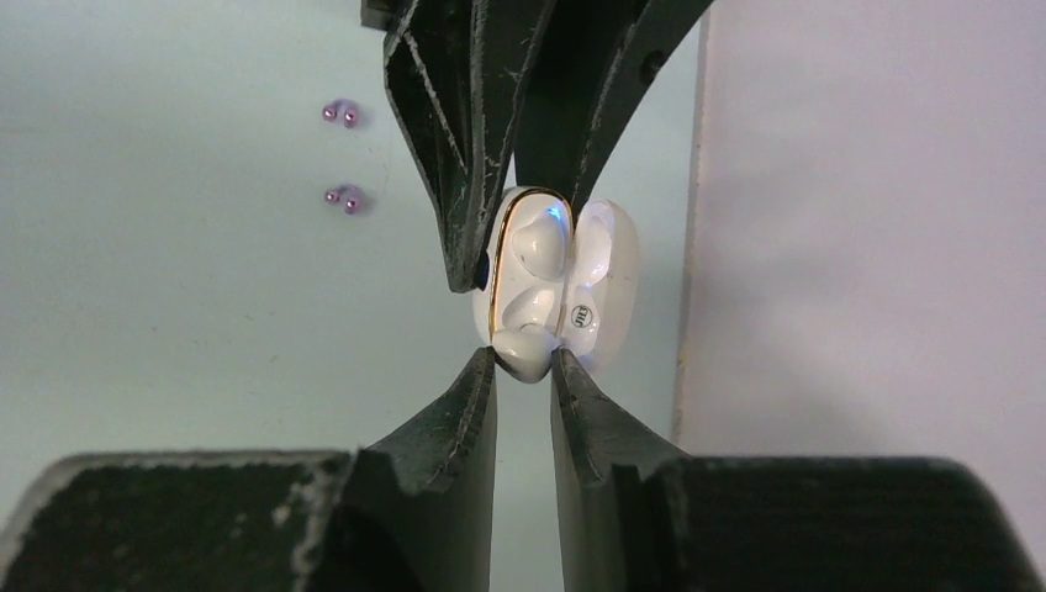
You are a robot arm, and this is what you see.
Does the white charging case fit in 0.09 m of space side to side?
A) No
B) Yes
B
